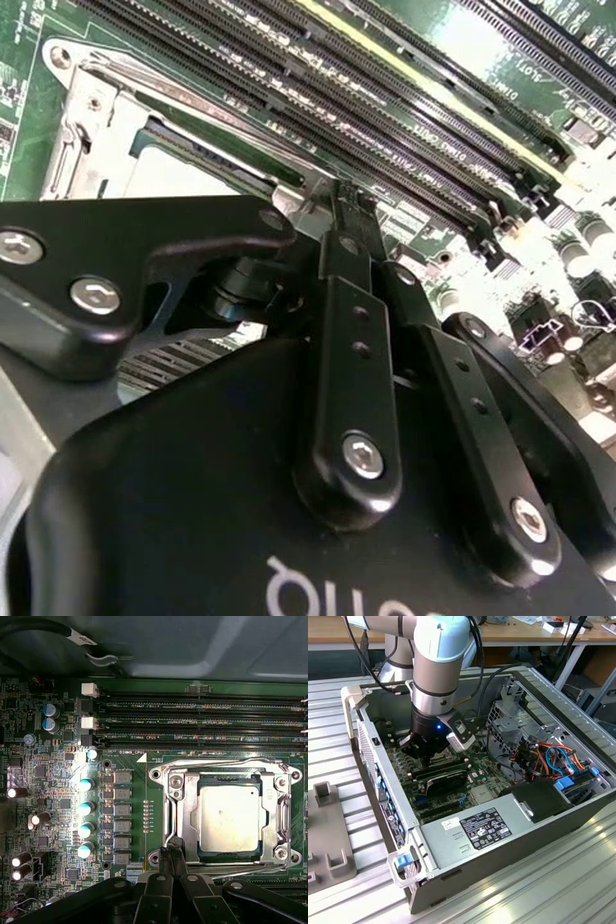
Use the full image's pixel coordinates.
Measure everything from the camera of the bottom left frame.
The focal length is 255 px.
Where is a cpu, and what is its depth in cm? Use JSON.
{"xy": [228, 817], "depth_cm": 16.4}
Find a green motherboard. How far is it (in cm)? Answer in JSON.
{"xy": [50, 808], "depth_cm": 16.7}
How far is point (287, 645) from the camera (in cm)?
12.9
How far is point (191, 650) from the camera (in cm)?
14.3
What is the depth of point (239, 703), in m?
0.171
